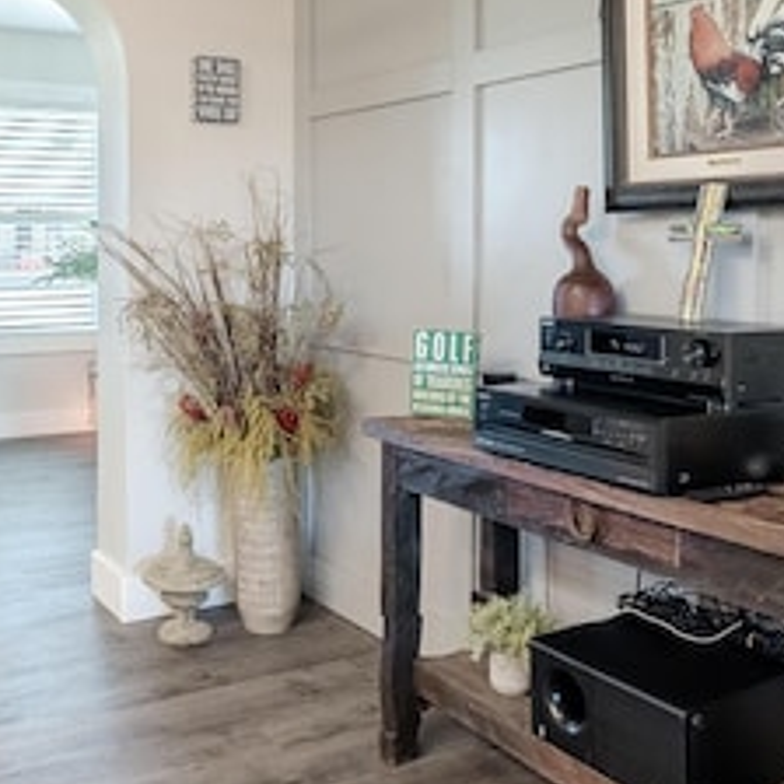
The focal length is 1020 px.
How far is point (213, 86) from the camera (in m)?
3.389
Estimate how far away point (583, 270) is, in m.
2.260
